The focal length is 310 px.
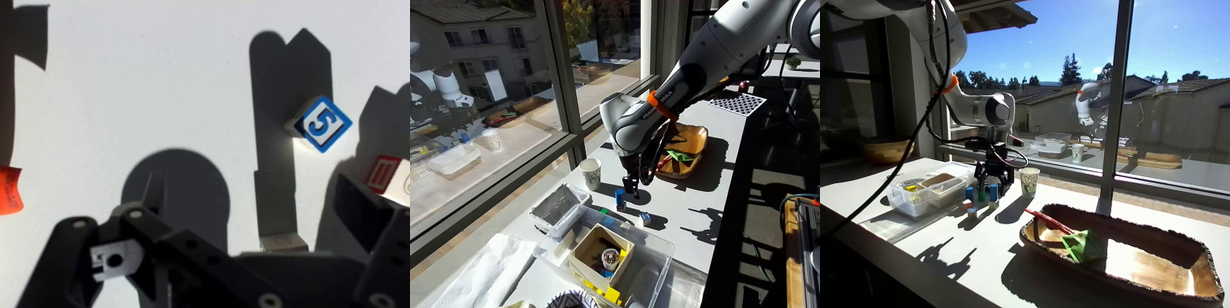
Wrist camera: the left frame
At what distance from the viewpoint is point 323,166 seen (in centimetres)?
25.2

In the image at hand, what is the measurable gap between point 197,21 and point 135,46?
2.01 inches

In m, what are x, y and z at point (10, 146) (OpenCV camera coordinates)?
(-0.156, -0.006, 0.245)

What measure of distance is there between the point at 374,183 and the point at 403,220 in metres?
0.137

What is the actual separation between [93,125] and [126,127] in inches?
1.06

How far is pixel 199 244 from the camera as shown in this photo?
0.301ft

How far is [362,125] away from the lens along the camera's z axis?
250 mm

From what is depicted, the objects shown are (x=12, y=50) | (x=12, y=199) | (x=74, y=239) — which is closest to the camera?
(x=74, y=239)

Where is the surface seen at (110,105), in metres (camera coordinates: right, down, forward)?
(-0.074, -0.039, 0.244)

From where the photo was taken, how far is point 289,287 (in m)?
0.083

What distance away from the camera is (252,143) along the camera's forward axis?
0.249 metres

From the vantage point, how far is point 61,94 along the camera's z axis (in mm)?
243

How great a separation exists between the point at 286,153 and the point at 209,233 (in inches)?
3.49

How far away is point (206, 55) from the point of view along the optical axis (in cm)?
24.3

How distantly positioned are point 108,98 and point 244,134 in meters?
0.111

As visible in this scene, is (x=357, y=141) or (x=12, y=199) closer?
(x=12, y=199)

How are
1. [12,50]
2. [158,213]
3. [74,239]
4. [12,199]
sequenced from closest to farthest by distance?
1. [74,239]
2. [158,213]
3. [12,199]
4. [12,50]

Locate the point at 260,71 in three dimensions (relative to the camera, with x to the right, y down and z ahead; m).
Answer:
(0.043, -0.063, 0.245)

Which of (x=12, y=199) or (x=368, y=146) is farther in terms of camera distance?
(x=368, y=146)

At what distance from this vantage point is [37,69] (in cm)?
24.1

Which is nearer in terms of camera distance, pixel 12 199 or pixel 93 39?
pixel 12 199

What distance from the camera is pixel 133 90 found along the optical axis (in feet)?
0.799

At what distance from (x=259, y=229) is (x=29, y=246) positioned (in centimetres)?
18.9
